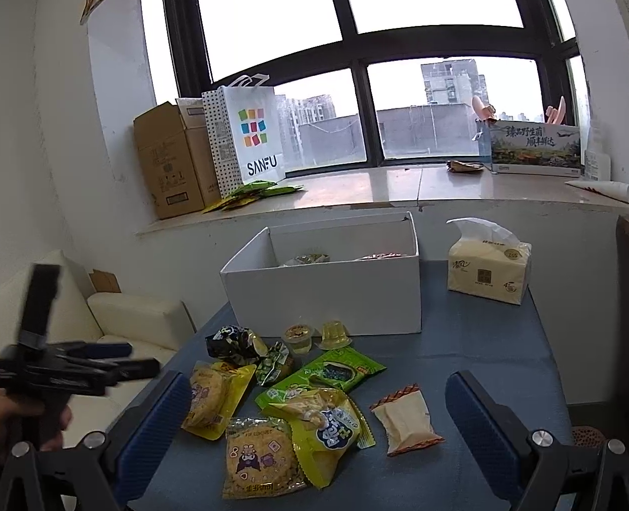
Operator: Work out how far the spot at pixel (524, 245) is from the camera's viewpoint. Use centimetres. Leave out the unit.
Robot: 42.7
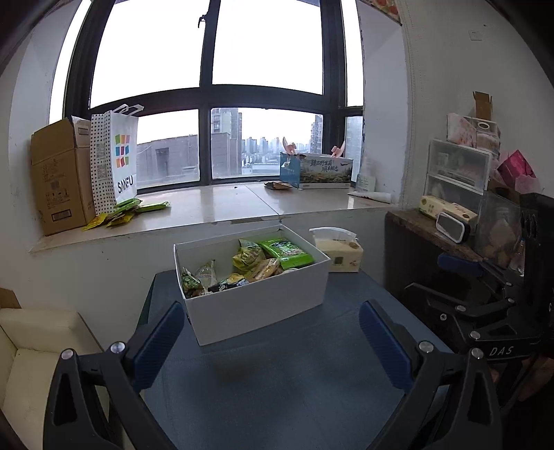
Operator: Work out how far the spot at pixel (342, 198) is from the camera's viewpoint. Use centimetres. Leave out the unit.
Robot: 83.2
